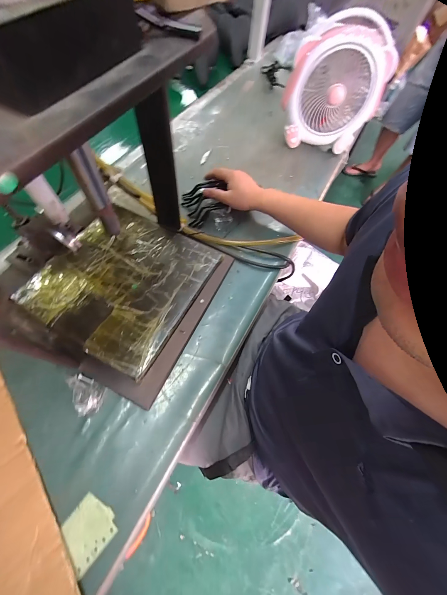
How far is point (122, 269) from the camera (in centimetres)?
47.4

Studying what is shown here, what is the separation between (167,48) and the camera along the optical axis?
0.171 m

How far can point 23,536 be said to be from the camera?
308 millimetres

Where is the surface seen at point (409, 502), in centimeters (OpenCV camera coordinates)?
(12.0, 13.2, 15.4)

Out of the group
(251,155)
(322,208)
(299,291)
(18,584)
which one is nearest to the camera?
(18,584)

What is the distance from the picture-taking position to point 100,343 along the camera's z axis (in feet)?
1.327

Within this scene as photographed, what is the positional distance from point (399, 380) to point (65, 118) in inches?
11.13

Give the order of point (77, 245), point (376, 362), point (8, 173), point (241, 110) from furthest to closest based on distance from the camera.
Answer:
point (241, 110) > point (77, 245) > point (376, 362) > point (8, 173)

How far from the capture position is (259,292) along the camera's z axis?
0.527 metres

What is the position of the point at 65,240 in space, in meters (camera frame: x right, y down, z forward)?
(-0.286, -0.103, 0.422)

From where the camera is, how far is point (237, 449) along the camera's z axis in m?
0.448

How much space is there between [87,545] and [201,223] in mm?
592

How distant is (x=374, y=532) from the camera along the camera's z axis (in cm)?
17.3

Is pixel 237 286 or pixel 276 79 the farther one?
pixel 276 79

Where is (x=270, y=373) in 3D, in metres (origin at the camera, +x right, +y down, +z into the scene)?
(0.082, 0.134, 0.417)

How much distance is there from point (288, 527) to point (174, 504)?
0.449m

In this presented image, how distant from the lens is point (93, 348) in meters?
0.400

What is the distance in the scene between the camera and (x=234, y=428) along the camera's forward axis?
1.488 ft

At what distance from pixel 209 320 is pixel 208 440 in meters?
0.261

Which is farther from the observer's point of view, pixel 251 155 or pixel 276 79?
pixel 276 79

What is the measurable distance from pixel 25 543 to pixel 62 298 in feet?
1.144

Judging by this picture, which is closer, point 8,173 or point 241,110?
point 8,173

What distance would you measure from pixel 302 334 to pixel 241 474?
0.998 feet
